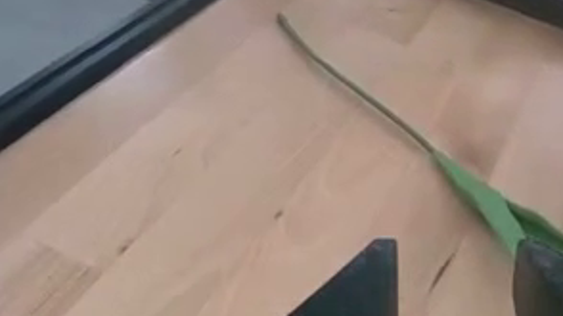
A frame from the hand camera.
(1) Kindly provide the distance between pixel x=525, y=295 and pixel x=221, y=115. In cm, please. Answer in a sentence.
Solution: Measured in 3D, the distance from pixel x=525, y=295 to pixel x=221, y=115 is 29.8 cm.
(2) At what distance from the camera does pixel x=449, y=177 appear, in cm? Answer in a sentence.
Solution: The camera is separated from pixel x=449, y=177 by 34.9 cm.
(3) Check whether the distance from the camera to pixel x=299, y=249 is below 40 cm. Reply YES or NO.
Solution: YES
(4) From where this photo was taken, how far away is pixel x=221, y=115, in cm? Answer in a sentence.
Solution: The z-distance from the camera to pixel x=221, y=115 is 38.0 cm.
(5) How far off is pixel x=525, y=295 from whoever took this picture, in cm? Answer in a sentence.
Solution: Seen from the camera, pixel x=525, y=295 lies at a depth of 9.4 cm.
